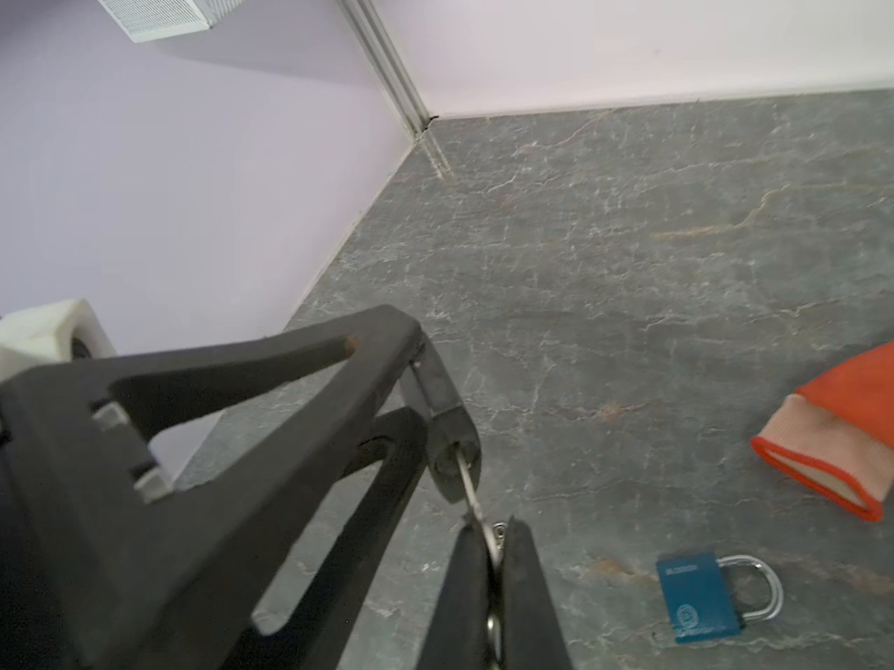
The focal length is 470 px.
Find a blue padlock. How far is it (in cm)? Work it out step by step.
Pixel: (703, 615)
Opposite edges: (666, 603), (780, 584)
Apparent size = √((780 − 666)² + (603 − 584)²) = 116 px
Actual size ≈ 6.2 cm
Depth = focal length × actual size ÷ apparent size = 470 × 6.2 ÷ 116 = 25.1 cm
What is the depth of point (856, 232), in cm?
36.8
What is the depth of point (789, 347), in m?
0.336
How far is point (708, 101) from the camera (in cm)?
52.8
